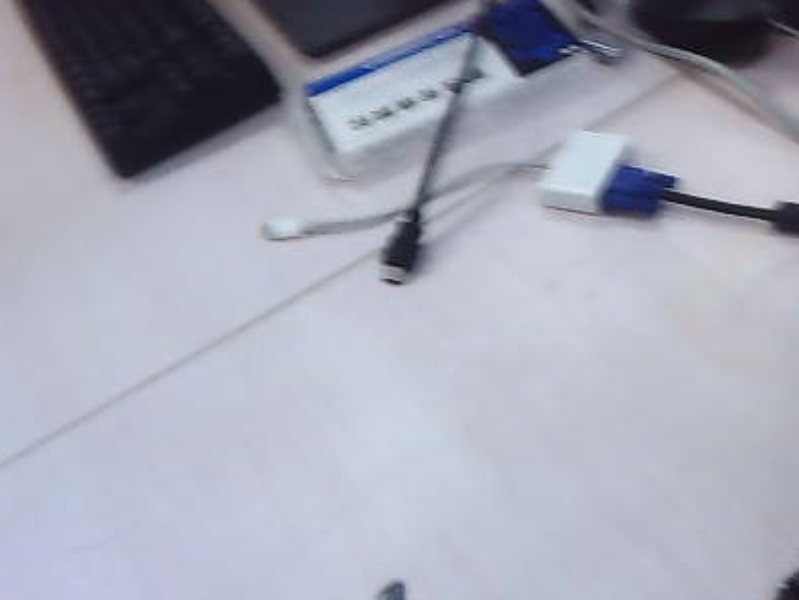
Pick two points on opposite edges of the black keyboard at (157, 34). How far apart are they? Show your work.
Physical span ≈ 12.9 cm
Edge pixels: (67, 87), (208, 5)
Span in the image = sqrt((208 - 67)^2 + (87 - 5)^2) = 163 px
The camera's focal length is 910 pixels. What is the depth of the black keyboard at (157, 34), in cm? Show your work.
Distance from the camera = focal length * physical span / span in the image = 910 * 12.9 / 163 = 72.0 cm
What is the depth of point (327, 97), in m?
0.66
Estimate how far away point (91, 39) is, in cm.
75.6
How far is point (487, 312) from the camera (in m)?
0.53
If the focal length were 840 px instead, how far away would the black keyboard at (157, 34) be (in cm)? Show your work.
Distance from the camera = focal length * physical span / span in the image = 840 * 12.9 / 163 = 66.5 cm
